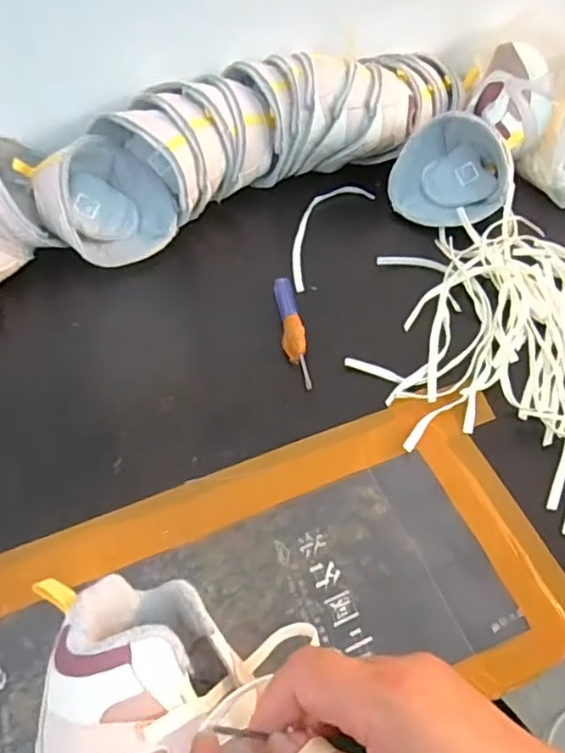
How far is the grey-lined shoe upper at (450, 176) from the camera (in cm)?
60.3
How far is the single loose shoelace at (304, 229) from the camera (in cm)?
59.7
